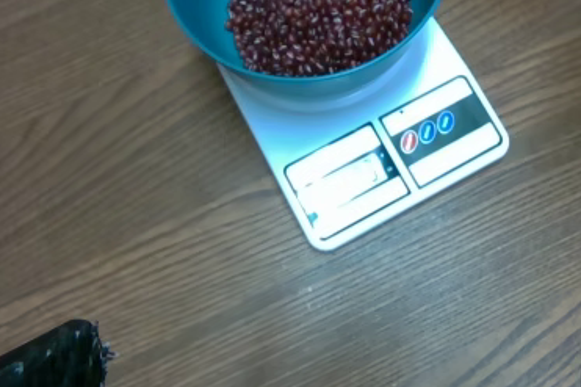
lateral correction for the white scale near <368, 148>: Right.
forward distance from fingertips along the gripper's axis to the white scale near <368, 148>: 0.245 m.
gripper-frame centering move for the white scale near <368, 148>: Right by 0.012 m, down by 0.066 m.
